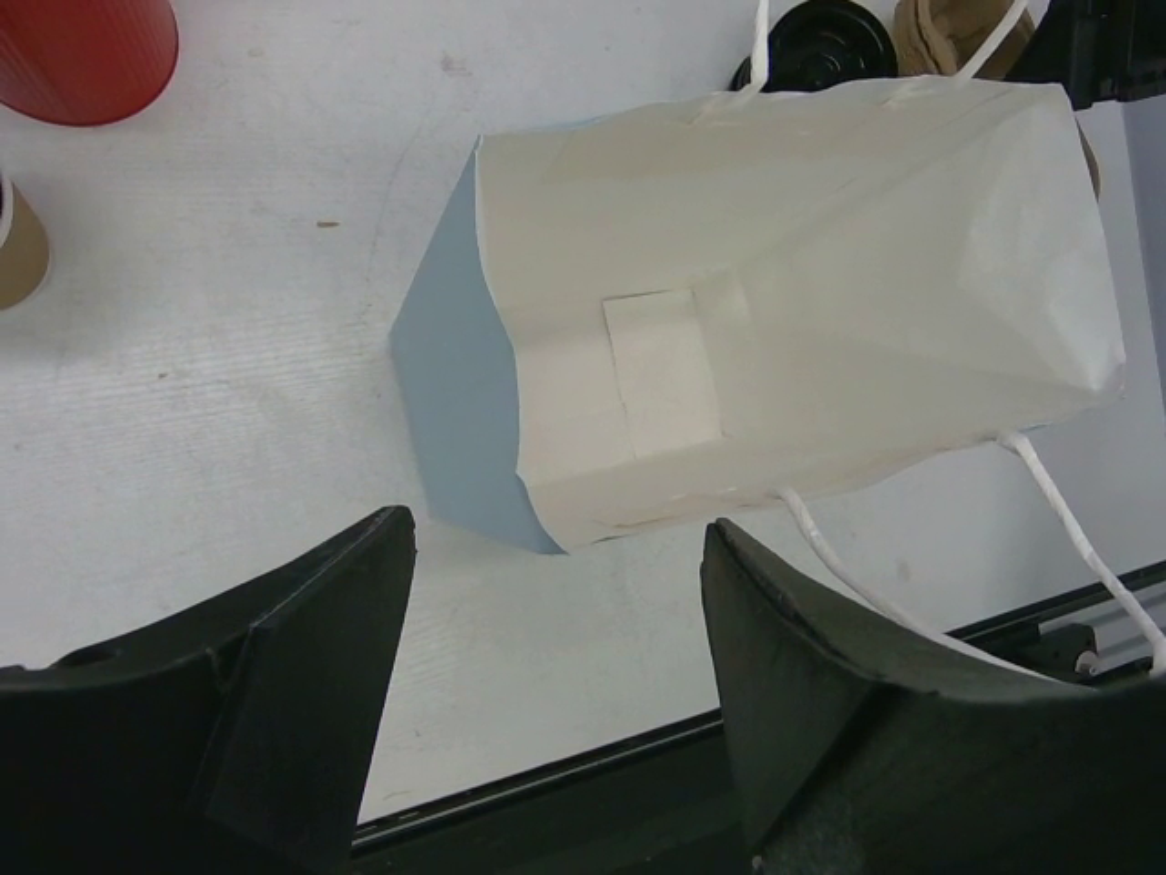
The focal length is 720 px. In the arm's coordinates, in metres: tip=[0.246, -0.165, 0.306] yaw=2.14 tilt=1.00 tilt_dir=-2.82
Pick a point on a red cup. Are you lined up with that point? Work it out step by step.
Red cup: at (82, 62)
Where the gripper would land if it went straight down: (398, 506)
Offset right in the picture ≈ -0.154 m
Offset up in the picture ≈ 0.203 m
Picture right, in the arm's axes = (cos(yaw), sin(yaw)) = (cos(2.14), sin(2.14)) = (-0.539, 0.842)
Picture up, in the arm's axes = (-sin(yaw), cos(yaw)) = (-0.842, -0.539)
Move = offset right × picture right + offset up × picture up = -0.154 × (-0.539, 0.842) + 0.203 × (-0.842, -0.539) = (-0.088, -0.239) m
New position = tip + move = (0.246, -0.165) + (-0.088, -0.239) = (0.158, -0.404) m
Distance to move = √((-0.088)² + (-0.239)²) = 0.255 m
Lined up (within 0.02 m)? 0.255 ≥ 0.02, so no
